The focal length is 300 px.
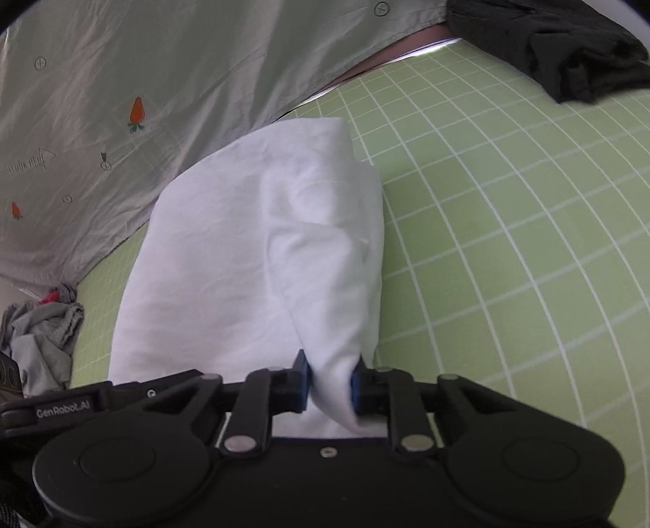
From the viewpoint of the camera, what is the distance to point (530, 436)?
49mm

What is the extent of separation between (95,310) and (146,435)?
0.519 meters

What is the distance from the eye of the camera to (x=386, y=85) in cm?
28.3

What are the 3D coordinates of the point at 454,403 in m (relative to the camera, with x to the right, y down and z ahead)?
(0.032, 0.032, 0.070)

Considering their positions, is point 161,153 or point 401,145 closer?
point 401,145

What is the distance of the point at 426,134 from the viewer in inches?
8.73

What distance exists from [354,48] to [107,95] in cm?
43.8

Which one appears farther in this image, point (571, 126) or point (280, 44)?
point (280, 44)

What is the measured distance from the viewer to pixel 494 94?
20.6 centimetres

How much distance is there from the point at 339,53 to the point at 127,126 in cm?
40.3

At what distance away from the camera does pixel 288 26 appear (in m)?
0.339

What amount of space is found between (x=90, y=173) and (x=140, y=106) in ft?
0.692

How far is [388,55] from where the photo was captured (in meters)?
0.347

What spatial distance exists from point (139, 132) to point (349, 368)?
1.918 feet

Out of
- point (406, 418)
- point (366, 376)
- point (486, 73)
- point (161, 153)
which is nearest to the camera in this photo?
point (406, 418)

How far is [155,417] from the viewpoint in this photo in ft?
0.191

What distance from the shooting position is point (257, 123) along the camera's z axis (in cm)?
39.1

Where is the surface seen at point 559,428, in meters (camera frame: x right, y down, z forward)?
(0.053, 0.034, 0.049)

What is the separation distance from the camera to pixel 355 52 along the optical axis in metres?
0.379

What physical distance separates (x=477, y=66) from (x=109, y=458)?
1.247 feet

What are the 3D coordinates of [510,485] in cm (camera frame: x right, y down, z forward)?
(3.2, 3.6, 3.8)

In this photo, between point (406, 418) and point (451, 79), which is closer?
point (406, 418)

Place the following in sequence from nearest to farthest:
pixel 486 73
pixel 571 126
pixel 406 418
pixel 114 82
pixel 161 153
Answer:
pixel 406 418, pixel 571 126, pixel 486 73, pixel 114 82, pixel 161 153
